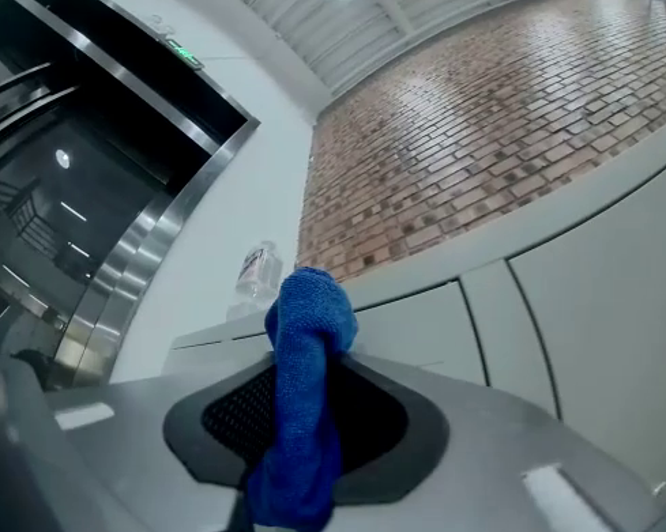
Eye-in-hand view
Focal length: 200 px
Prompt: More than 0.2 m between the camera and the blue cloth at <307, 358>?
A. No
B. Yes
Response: A.

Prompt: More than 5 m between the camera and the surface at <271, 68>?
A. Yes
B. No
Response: B.

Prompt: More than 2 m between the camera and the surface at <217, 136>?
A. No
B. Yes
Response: A.

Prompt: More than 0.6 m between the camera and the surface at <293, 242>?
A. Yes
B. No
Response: A.

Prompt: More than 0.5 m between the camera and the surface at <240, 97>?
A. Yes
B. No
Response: A.

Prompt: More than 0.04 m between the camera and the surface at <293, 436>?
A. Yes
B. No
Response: A.

